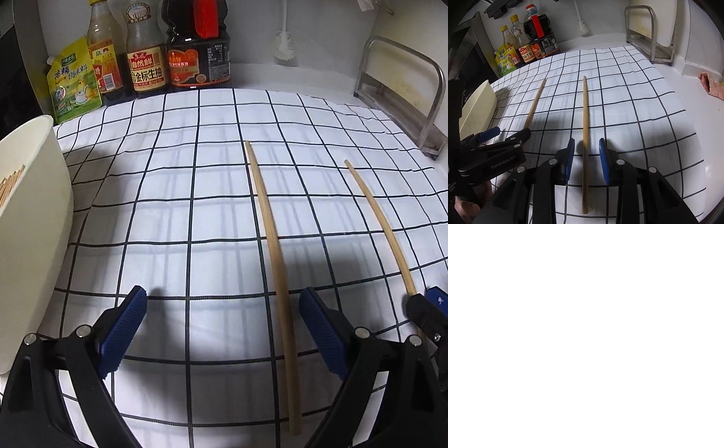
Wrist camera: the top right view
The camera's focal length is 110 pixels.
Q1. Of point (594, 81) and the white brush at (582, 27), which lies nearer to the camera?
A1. Comparing how far point (594, 81) and the white brush at (582, 27) are from the camera, the nearer is point (594, 81).

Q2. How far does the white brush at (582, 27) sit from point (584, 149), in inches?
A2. The segment joining point (584, 149) and the white brush at (582, 27) has a length of 16.8 inches.

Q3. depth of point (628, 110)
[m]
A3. Point (628, 110) lies at roughly 0.145 meters from the camera.

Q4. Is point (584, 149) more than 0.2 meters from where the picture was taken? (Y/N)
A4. N

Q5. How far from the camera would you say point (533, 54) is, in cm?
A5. The camera is separated from point (533, 54) by 34.3 centimeters.

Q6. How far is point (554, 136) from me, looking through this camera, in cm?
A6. The estimated depth of point (554, 136) from the camera is 14.7 centimeters.

